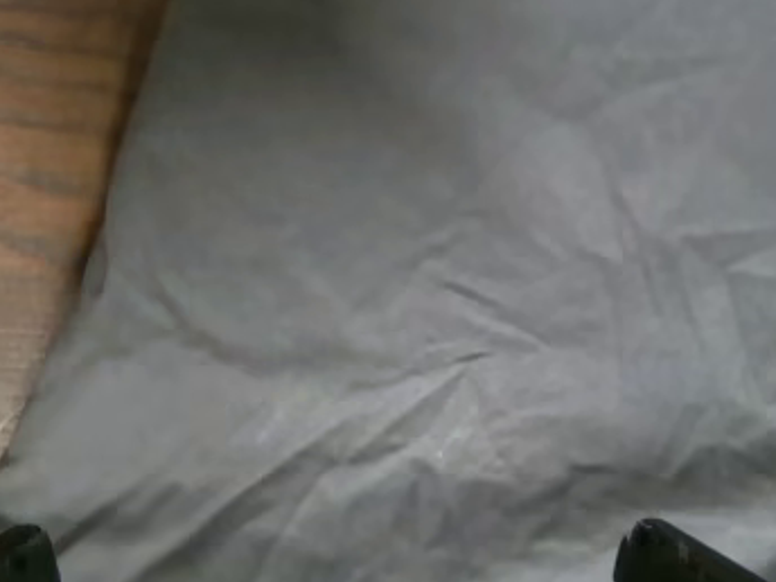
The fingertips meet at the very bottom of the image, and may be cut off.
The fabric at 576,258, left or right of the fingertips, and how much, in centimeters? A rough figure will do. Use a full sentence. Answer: The lateral move that lines the hand up with the fabric at 576,258 is 8 cm to the right.
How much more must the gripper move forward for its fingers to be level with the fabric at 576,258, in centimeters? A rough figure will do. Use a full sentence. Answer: In the gripper's forward direction, the gap from the tips to the fabric at 576,258 measures 15 cm.
